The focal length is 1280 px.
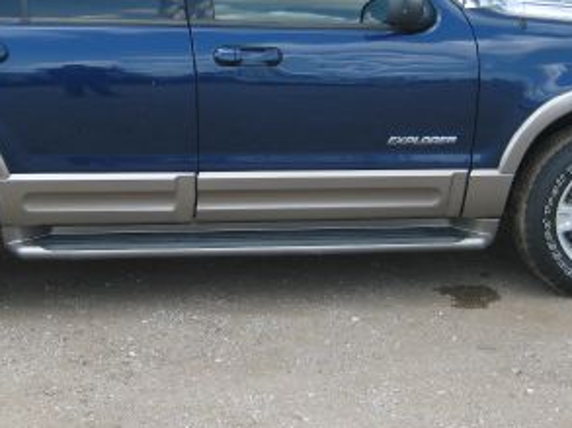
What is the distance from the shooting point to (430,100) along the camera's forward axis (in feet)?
17.4

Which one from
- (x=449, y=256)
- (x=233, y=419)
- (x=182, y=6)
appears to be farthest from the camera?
(x=449, y=256)

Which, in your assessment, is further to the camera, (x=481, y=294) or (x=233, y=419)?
(x=481, y=294)

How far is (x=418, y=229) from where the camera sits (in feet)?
18.2

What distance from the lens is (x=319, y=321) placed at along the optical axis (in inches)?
211

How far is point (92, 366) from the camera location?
4878 mm

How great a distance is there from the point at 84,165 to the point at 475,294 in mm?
1840

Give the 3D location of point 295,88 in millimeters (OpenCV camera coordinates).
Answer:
(40, -510, 5207)

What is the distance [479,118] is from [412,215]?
50cm

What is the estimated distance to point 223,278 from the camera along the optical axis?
5951 mm

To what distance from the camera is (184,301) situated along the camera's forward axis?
5613 mm

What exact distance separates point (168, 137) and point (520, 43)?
4.98 ft

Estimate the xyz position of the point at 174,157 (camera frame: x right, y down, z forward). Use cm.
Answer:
(-46, -23, 522)

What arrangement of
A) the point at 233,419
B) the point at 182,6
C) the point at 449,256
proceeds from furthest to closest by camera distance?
the point at 449,256
the point at 182,6
the point at 233,419

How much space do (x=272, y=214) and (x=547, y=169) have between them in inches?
46.5

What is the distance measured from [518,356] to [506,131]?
0.97 m

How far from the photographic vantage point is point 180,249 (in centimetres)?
526

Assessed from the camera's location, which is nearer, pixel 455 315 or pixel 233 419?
pixel 233 419

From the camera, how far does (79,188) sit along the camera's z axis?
17.0ft

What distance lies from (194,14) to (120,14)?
1.00 ft

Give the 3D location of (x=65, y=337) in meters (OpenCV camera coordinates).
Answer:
(-0.90, 0.50, 5.18)

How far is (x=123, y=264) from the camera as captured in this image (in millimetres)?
6152

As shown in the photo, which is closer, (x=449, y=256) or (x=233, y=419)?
(x=233, y=419)
